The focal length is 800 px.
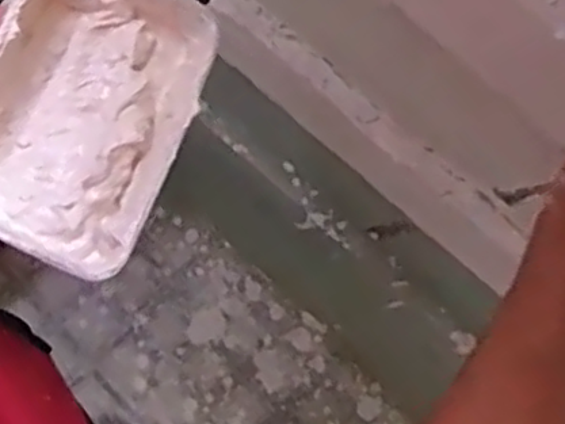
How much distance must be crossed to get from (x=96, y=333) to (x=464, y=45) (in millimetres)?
1033

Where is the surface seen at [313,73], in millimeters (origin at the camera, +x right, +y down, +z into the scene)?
(26, -134, 790)

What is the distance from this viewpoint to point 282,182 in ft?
3.515

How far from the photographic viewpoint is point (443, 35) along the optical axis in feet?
1.978

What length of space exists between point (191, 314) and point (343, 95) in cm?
82.2

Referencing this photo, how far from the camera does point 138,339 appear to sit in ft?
4.888

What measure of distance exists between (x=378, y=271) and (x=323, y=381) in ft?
1.810

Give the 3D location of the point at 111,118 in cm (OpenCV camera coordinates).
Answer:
(-9.7, -5.3, 44.6)

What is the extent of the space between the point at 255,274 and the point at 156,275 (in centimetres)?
19.1

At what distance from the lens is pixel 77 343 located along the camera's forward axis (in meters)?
1.460

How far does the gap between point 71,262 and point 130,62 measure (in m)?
0.125

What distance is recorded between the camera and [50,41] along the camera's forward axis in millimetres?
452

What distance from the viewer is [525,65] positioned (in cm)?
62.2

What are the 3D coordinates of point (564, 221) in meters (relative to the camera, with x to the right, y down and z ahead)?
(0.126, 0.001, 0.427)

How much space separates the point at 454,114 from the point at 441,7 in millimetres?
202

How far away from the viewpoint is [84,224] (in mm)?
428

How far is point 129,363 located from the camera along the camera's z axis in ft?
4.861

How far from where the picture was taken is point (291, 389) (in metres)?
1.558

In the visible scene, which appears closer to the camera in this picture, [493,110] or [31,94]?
[31,94]
